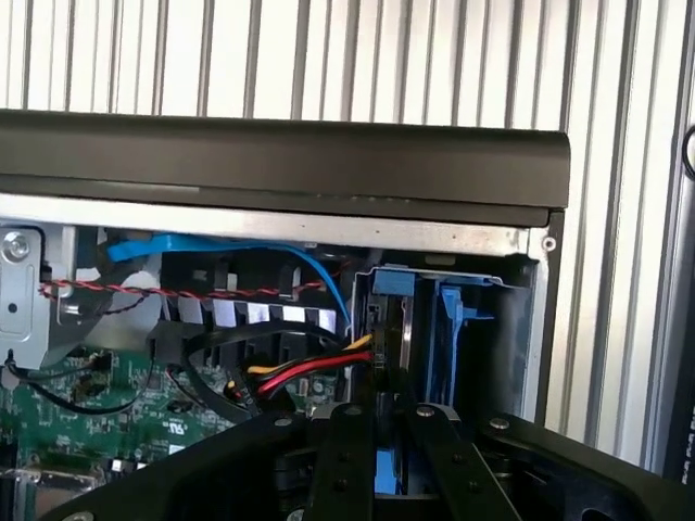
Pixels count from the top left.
How much depth separates the blue-framed disk seen at x=388, y=315 from pixel x=643, y=378?

That's about 136 mm.

From the viewpoint of this shot, is pixel x=649, y=78 under 520 mm away? Yes or no?

Yes

How much farther than pixel x=424, y=293 is pixel x=413, y=48 from the camera?

Depth difference is 124 mm.

